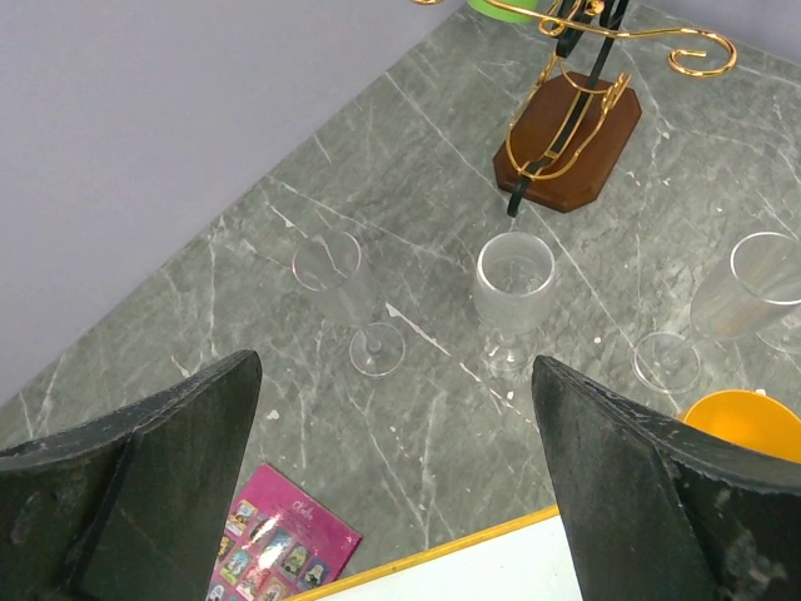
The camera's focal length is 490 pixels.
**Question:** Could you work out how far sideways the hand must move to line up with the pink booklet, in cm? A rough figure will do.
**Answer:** Left 12 cm.

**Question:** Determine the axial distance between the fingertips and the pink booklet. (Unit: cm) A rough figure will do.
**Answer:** 5 cm.

